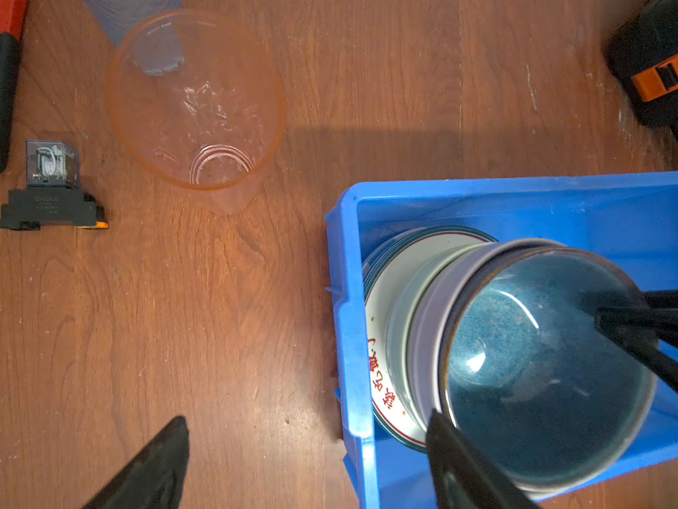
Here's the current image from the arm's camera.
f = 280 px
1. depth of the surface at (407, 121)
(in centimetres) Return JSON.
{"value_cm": 33.3}
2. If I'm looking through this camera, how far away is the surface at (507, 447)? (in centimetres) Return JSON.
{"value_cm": 20.3}
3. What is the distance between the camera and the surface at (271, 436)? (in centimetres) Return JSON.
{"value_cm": 27.2}
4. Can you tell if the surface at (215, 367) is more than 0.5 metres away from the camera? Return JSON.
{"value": false}
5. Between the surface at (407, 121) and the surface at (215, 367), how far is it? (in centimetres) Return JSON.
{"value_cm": 31.6}
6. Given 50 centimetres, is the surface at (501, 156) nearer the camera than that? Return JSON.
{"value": true}
